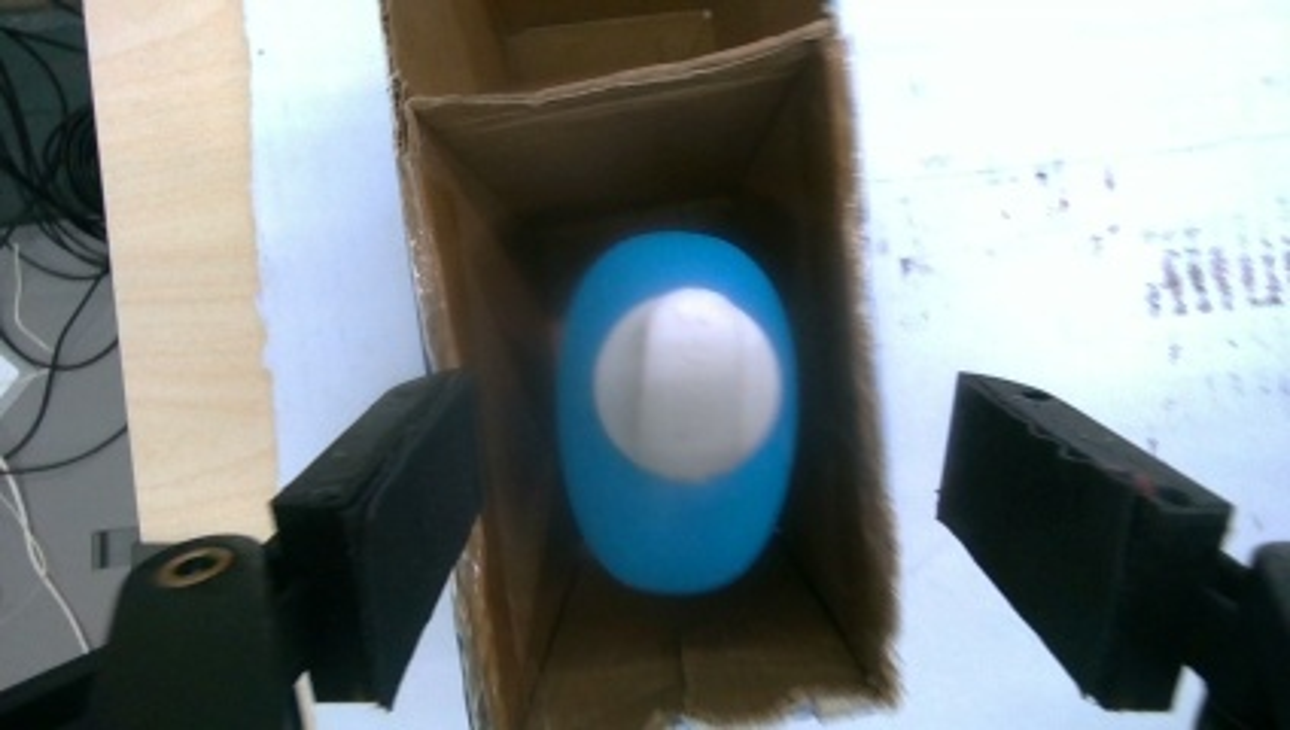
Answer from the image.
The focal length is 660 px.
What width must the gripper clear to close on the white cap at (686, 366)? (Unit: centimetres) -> 3.3 centimetres
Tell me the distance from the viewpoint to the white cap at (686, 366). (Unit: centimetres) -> 11.2 centimetres
